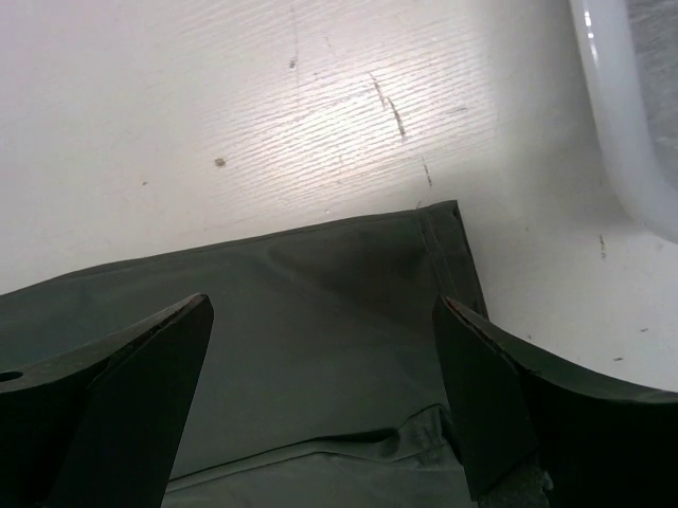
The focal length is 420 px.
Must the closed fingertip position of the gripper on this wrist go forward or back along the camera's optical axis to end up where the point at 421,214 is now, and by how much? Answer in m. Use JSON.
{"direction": "forward", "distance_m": 0.093}

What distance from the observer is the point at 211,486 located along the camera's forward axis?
32.0cm

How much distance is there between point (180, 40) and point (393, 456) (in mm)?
299

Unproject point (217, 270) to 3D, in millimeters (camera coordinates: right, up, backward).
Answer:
(-80, -7, -274)

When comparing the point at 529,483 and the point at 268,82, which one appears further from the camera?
the point at 268,82

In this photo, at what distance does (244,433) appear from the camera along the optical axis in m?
0.303

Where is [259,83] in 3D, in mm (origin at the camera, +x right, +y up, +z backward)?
(-47, 104, -241)

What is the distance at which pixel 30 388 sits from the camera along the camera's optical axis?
66mm

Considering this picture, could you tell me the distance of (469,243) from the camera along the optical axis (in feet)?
0.793

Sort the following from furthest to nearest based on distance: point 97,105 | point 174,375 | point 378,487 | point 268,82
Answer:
point 378,487 → point 97,105 → point 268,82 → point 174,375

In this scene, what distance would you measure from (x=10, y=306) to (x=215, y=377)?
0.171 m

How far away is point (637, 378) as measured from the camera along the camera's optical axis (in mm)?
242

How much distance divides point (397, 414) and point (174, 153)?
223 millimetres

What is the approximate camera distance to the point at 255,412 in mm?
296

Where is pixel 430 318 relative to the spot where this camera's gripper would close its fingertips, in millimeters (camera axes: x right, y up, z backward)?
(63, -19, -106)

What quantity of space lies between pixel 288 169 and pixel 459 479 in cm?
23.4

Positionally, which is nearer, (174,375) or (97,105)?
(174,375)

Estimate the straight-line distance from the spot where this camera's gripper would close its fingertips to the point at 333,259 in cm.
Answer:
11.0

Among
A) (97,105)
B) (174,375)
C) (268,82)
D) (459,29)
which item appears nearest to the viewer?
(174,375)

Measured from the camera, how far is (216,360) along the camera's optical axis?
291mm

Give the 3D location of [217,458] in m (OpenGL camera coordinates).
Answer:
(-0.092, -0.151, -0.313)

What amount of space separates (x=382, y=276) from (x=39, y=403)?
0.204m

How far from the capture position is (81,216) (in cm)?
28.3

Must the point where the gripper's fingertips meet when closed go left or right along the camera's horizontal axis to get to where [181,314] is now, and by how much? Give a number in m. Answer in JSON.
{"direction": "left", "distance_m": 0.040}

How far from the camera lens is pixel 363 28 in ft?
0.737

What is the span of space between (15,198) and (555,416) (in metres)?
0.352

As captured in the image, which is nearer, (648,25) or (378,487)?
(648,25)
